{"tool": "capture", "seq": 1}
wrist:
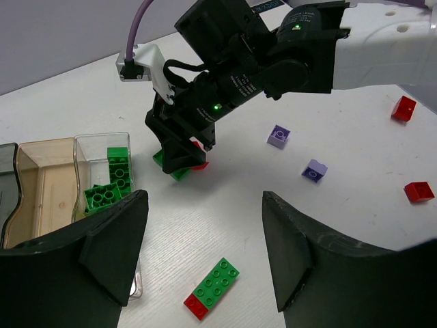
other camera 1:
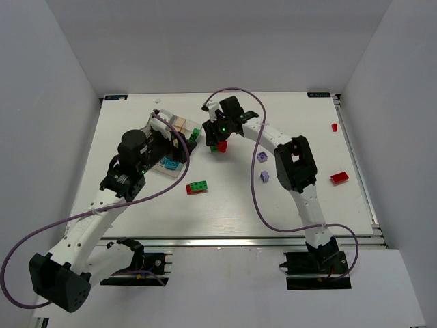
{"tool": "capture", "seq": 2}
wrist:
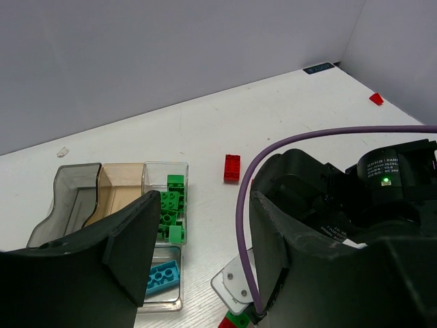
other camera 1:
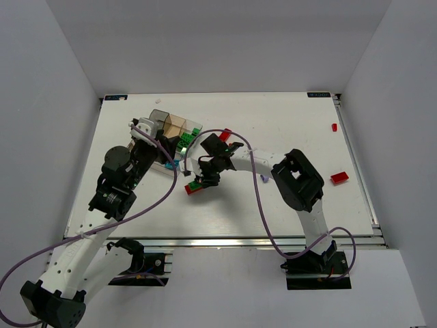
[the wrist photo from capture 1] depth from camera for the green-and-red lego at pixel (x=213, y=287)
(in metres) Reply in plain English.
The depth is 0.36 m.

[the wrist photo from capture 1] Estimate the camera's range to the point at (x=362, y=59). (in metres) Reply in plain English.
Estimated at 0.23 m.

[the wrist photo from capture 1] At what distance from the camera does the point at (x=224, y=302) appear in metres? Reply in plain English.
Looks like 0.38 m.

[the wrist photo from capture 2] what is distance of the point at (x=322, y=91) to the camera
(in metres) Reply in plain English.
Depth: 0.76 m.

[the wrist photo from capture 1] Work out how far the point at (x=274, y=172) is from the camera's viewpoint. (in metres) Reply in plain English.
Estimated at 0.49 m.

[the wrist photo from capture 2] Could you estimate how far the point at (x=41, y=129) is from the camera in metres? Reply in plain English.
Around 0.59 m.

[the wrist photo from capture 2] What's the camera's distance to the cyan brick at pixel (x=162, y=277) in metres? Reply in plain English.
Approximately 0.41 m.

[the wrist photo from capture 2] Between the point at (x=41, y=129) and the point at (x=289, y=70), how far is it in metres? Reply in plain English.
~0.69 m

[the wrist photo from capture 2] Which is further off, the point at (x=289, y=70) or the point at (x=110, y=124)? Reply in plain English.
The point at (x=289, y=70) is farther.

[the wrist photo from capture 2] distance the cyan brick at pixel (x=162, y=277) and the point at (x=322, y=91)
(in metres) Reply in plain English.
About 0.65 m.

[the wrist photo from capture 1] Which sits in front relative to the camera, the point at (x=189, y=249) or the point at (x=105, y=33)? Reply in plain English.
The point at (x=189, y=249) is closer to the camera.

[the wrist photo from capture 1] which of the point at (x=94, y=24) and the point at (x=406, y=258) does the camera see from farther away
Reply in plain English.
The point at (x=94, y=24) is deeper.

